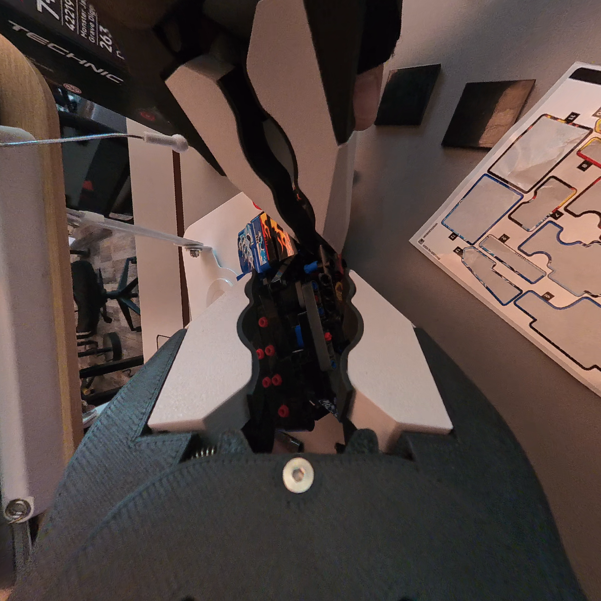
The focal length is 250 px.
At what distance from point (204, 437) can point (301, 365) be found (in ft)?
0.274

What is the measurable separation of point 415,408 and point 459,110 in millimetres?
174

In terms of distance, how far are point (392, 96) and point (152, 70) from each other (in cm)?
14.8

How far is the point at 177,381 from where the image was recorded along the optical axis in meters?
0.072

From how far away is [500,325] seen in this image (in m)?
0.145

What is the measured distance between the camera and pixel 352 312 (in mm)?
101

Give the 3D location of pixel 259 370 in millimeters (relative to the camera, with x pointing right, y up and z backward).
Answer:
(-23, -39, -140)

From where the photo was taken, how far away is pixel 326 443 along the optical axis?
22.7 cm

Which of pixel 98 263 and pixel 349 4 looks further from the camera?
pixel 98 263

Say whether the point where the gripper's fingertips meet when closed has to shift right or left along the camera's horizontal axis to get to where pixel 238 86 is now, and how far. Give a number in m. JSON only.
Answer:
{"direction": "left", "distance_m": 0.024}

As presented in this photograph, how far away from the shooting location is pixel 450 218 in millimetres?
156

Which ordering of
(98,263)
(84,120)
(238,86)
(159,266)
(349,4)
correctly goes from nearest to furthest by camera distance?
1. (349,4)
2. (238,86)
3. (159,266)
4. (84,120)
5. (98,263)

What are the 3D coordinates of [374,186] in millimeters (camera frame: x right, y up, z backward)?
(54, 83, -184)

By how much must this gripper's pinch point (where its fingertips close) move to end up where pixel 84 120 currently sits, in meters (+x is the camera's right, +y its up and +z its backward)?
(-0.611, 0.494, -0.560)

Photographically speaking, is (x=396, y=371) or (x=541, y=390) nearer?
(x=396, y=371)

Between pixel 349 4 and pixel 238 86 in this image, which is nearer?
pixel 349 4

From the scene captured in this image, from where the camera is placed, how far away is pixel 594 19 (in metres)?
0.116

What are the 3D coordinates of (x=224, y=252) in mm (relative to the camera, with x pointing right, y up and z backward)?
(-88, 56, -293)

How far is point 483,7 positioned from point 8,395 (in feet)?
1.075

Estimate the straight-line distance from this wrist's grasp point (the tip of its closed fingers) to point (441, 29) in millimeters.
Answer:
171

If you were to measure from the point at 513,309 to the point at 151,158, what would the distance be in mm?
494

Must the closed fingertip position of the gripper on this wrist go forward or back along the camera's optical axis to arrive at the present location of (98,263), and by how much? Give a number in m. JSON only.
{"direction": "forward", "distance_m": 2.801}

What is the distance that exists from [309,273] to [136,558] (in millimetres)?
129

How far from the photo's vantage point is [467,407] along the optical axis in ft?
0.215

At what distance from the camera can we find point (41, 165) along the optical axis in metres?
0.144

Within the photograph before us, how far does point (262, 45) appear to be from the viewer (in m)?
0.077

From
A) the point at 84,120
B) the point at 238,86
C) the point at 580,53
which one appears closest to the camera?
the point at 238,86
